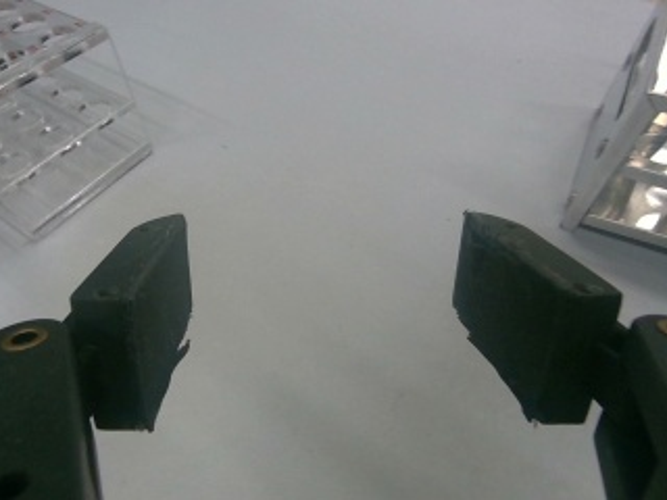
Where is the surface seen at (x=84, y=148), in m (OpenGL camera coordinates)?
(-0.140, 0.057, -0.243)

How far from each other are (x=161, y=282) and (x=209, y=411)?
10.0cm

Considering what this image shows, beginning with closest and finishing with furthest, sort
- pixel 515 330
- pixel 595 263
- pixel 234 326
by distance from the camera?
pixel 515 330
pixel 234 326
pixel 595 263

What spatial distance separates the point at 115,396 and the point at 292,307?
0.403ft

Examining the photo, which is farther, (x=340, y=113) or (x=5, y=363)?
(x=340, y=113)

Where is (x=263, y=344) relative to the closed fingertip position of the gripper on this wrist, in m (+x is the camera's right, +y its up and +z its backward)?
(-0.027, -0.032, -0.068)

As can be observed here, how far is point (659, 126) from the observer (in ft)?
0.574

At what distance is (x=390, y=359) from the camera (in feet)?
0.586

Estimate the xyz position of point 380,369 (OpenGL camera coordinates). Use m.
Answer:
(0.017, -0.046, -0.176)

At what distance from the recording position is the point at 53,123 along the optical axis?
0.213 m

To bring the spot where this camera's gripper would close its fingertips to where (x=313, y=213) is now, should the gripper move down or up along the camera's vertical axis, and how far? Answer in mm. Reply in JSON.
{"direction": "up", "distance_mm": 24}

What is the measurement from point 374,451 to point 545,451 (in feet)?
0.189

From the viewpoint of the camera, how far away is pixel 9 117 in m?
0.209

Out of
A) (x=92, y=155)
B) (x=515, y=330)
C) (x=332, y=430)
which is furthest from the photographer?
(x=92, y=155)

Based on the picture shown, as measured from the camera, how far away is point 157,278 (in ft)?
0.258

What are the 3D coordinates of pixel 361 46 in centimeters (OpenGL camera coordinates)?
(1.9, 14.0, -31.4)

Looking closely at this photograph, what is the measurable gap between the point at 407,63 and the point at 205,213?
6.77 inches

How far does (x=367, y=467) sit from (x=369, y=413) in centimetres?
1.8

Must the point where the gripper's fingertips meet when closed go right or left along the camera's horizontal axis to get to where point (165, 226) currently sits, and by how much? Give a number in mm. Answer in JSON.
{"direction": "left", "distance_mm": 34}

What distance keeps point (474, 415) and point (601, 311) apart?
107 millimetres

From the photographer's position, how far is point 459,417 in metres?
0.166

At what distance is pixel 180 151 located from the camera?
250 mm

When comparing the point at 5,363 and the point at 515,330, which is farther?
the point at 515,330

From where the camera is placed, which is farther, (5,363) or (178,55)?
(178,55)

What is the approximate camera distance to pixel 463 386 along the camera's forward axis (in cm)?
17.3

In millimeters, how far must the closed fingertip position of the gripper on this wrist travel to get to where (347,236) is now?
103

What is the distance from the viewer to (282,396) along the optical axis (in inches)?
6.64
